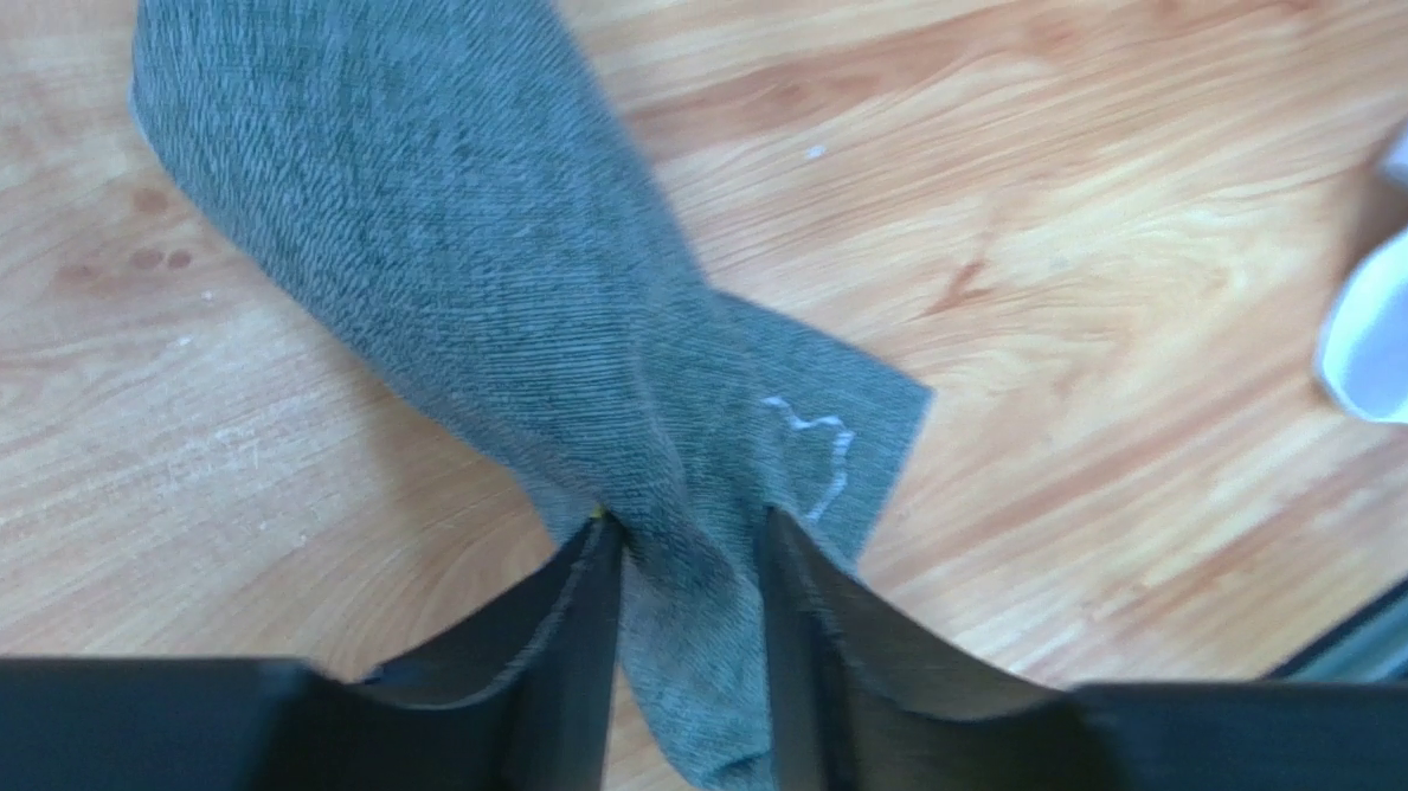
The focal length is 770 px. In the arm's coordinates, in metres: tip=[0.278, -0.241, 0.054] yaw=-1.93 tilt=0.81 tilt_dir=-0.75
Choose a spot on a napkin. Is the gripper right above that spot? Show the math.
Napkin: at (464, 231)
Where the gripper would land: (693, 531)
Offset right in the picture ~ -0.042 m
Offset up in the picture ~ 0.055 m
Picture right, in the arm's axes = (cos(yaw), sin(yaw)) = (cos(-1.93), sin(-1.93)) = (-0.352, -0.936)
Picture up, in the arm's axes = (-sin(yaw), cos(yaw)) = (0.936, -0.352)
Move = offset right * picture right + offset up * picture up = -0.042 * (-0.352, -0.936) + 0.055 * (0.936, -0.352) = (0.066, 0.020) m
Target = tip + move = (0.278, -0.241) + (0.066, 0.020) = (0.344, -0.221) m
Length of the move = sqrt(0.066**2 + 0.020**2) = 0.069 m
Lined up (within 0.02 m)? 0.069 >= 0.02, so no
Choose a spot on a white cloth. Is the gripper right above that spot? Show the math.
White cloth: at (1389, 303)
Where the gripper would land: (693, 531)
Offset right in the picture ~ 0.283 m
Offset up in the picture ~ 0.051 m
Picture right, in the arm's axes = (cos(yaw), sin(yaw)) = (cos(-1.93), sin(-1.93)) = (-0.352, -0.936)
Picture up, in the arm's axes = (-sin(yaw), cos(yaw)) = (0.936, -0.352)
Move = offset right * picture right + offset up * picture up = 0.283 * (-0.352, -0.936) + 0.051 * (0.936, -0.352) = (-0.052, -0.283) m
Target = tip + move = (0.278, -0.241) + (-0.052, -0.283) = (0.226, -0.524) m
Length of the move = sqrt((-0.052)**2 + (-0.283)**2) = 0.288 m
Lined up (within 0.02 m)? 0.288 >= 0.02, so no
